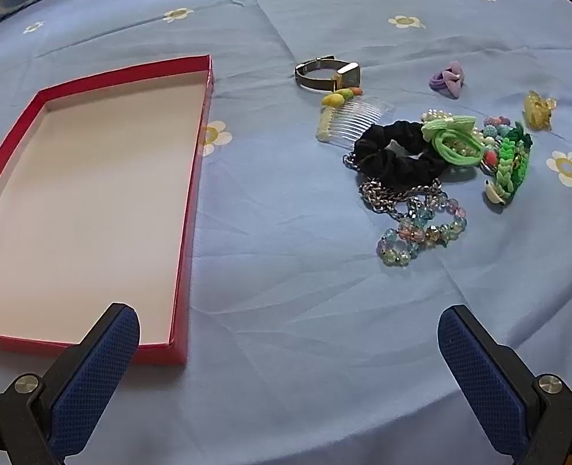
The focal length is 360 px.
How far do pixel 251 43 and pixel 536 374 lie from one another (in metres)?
0.418

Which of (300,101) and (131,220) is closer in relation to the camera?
(131,220)

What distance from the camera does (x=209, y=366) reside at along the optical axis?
0.177 meters

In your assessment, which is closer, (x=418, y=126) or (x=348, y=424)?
(x=348, y=424)

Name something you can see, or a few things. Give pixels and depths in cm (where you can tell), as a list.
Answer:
- black scrunchie (396, 154)
- watch (326, 76): 33.7 cm
- empty red tray (195, 149)
- clear comb (355, 120)
- bead bracelet (422, 233)

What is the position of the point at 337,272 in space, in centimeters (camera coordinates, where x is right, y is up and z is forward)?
(3.0, -2.4, 20.8)

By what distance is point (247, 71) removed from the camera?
34.4 cm

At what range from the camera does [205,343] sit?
0.606ft

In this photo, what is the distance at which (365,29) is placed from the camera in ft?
1.305

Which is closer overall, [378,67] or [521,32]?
[378,67]

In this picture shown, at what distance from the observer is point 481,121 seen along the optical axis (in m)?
0.292

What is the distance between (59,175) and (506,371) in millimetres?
330

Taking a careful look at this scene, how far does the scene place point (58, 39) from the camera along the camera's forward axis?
0.435 metres

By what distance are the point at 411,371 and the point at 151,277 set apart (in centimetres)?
15.8

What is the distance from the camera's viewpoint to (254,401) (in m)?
0.165

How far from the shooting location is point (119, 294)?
0.202 metres

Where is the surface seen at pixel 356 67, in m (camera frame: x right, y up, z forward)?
(0.069, 0.159, 0.318)

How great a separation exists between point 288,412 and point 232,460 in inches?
1.45
